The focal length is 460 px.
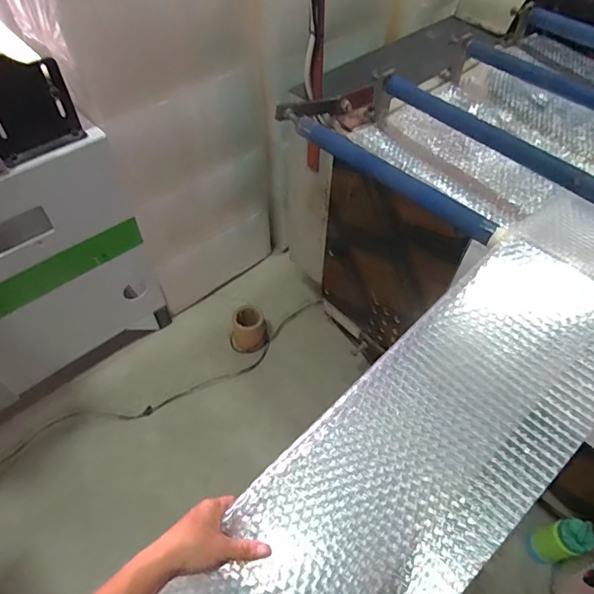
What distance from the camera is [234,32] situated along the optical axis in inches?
44.78

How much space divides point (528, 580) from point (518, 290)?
87.0 centimetres

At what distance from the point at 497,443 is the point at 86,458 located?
1145 millimetres

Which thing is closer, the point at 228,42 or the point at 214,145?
the point at 228,42

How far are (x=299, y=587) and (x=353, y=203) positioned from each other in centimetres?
78.3

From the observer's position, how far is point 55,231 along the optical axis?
3.520ft

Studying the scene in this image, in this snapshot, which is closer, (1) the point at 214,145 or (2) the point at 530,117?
(2) the point at 530,117

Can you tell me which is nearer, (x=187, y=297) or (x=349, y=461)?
(x=349, y=461)

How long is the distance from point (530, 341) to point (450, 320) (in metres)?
0.098

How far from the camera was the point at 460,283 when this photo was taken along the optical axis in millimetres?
613

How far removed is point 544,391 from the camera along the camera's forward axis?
1.772 ft

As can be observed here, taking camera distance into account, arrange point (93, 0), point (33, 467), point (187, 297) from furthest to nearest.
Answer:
point (187, 297)
point (33, 467)
point (93, 0)

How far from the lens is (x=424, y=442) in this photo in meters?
0.527

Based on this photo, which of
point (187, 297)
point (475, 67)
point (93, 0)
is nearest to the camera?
point (93, 0)

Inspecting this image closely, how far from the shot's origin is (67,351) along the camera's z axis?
134.8cm

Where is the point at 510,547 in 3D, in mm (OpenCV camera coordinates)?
(521, 612, 1112)

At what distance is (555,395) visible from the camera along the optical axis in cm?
53.5

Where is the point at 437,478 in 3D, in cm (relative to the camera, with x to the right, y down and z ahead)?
(15.8, 20.3, 51.0)

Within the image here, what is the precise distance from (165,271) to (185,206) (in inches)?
8.95

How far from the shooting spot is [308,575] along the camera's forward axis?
48.0cm

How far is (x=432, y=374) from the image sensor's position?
1.840ft

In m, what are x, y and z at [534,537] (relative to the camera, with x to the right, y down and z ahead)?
(0.579, 0.586, 1.108)

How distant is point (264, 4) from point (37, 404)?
1.280m
